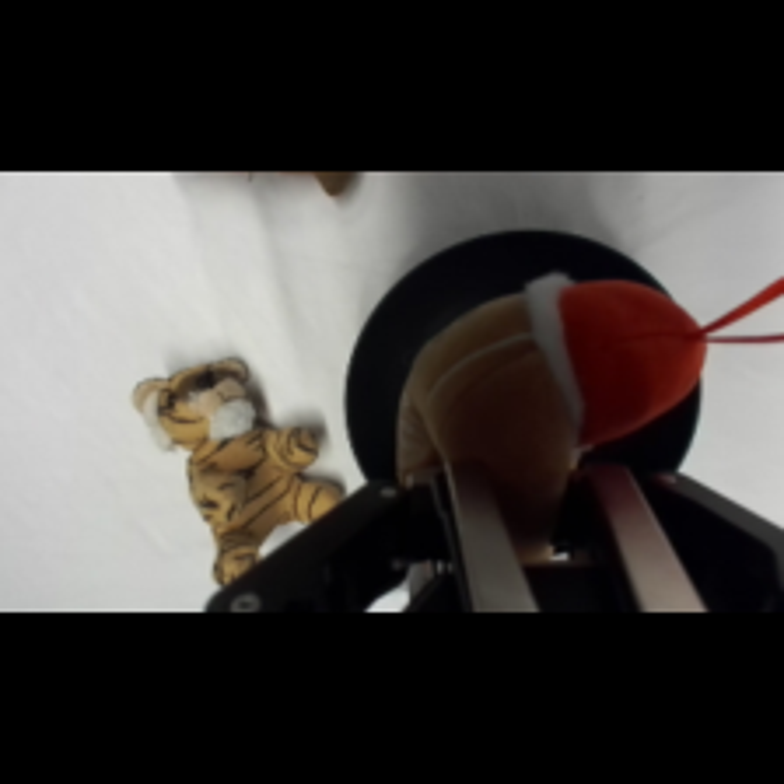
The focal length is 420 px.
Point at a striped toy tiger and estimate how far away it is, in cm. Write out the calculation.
Pixel: (236, 456)
Opposite edges: (206, 366), (279, 525)
Size in the image = sqrt((279 - 206)**2 + (525 - 366)**2) = 175 px
True size ~ 11.5 cm
Depth = focal length * true size / size in the image = 420 * 11.5 / 175 = 27.6 cm
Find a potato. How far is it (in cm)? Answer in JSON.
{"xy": [509, 393], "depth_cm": 11.3}
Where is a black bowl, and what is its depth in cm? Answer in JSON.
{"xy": [393, 351], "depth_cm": 24.1}
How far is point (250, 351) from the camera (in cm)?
28.6
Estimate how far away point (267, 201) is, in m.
0.256
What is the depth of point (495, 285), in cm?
23.7
